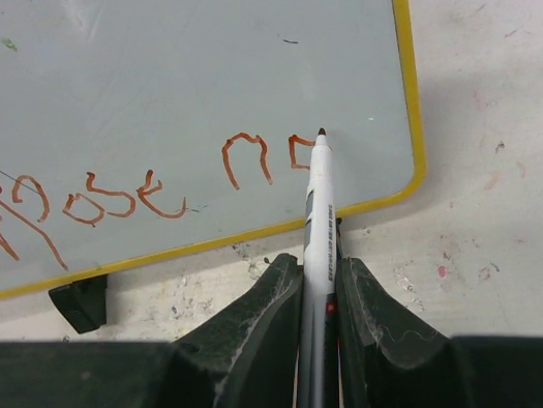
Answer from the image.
Along the camera's viewing axis, the slim white marker @ (317,211) is 144mm out.
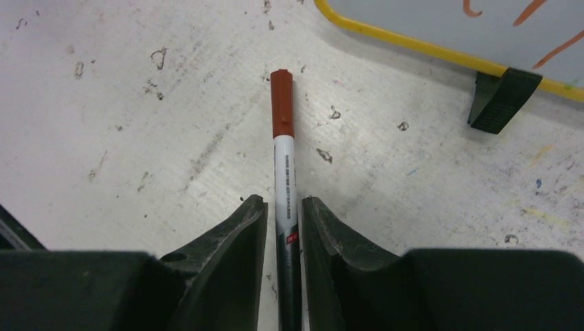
Along the camera's viewing axis, the marker @ (282,158) is 142mm out.
